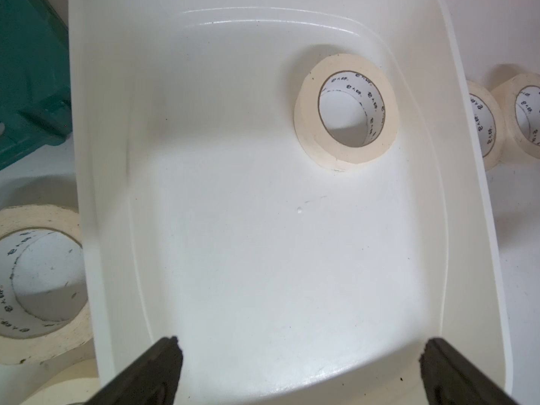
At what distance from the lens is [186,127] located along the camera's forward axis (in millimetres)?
280

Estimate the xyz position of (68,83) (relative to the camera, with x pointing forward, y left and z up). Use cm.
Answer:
(22.4, 15.7, 8.8)

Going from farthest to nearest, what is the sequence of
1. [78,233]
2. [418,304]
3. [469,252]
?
1. [418,304]
2. [469,252]
3. [78,233]

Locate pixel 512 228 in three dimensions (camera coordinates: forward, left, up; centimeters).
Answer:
(31.5, -34.5, -3.5)

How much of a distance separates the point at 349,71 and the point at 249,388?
33.2cm

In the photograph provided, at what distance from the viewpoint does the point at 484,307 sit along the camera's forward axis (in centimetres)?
23.3

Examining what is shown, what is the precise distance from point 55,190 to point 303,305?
263mm

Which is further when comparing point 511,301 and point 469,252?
point 511,301

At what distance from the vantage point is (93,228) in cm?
17.8

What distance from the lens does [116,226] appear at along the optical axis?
0.20m

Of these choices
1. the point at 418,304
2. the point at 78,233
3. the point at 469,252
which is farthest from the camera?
the point at 418,304

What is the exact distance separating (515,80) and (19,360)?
592 mm

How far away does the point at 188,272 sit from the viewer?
0.872ft

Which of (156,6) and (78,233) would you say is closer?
(78,233)

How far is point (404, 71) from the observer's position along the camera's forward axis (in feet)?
0.97

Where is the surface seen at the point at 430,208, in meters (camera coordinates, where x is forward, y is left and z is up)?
(0.294, -0.203, -0.007)

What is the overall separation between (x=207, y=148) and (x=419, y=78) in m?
0.25

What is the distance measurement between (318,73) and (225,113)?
0.11m

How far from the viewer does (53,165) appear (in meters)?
0.27

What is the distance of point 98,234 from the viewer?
17.8 centimetres

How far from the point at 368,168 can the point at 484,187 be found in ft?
0.39

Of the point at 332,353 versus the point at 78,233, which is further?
the point at 332,353

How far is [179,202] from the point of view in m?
0.27
